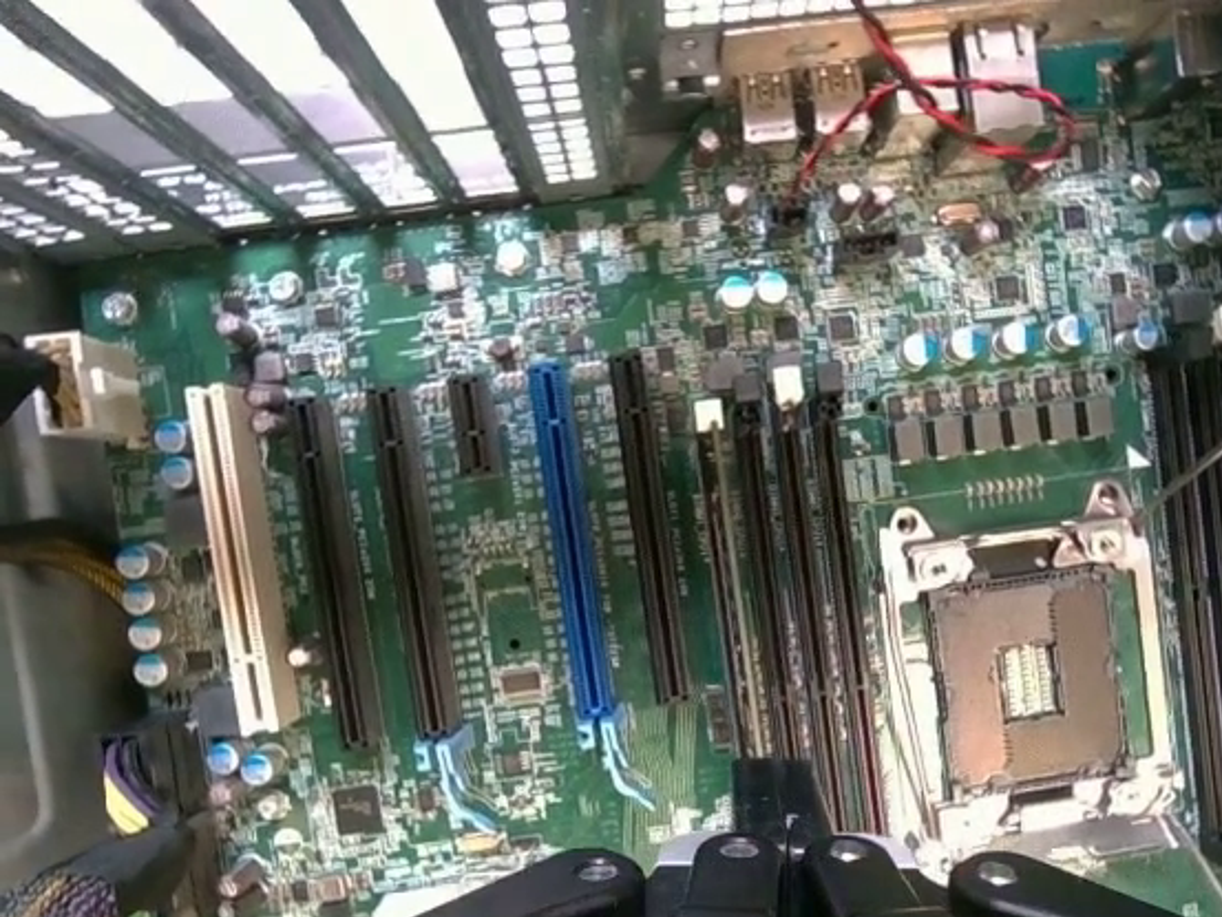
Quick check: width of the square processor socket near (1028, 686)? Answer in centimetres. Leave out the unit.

4.9

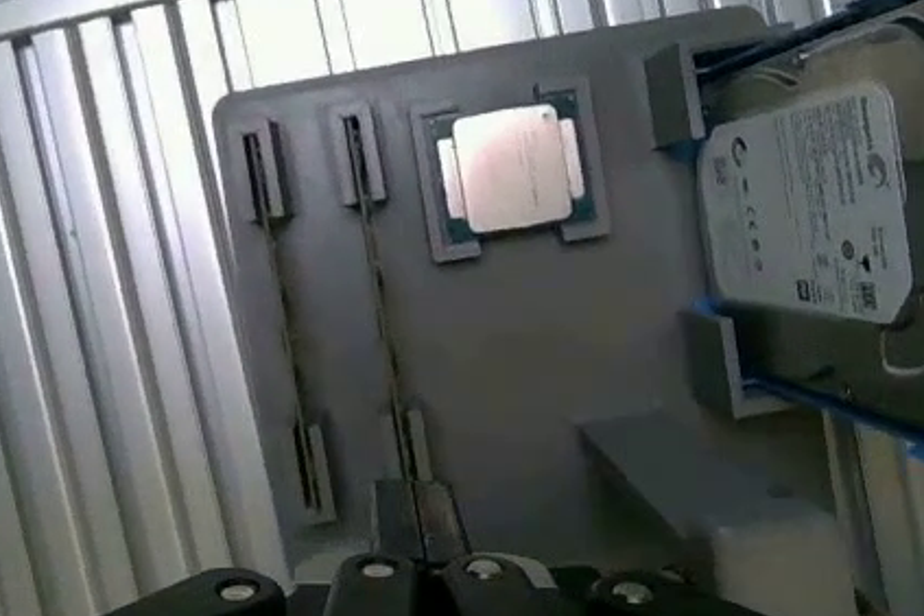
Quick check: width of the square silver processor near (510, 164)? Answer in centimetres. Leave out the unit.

4.9

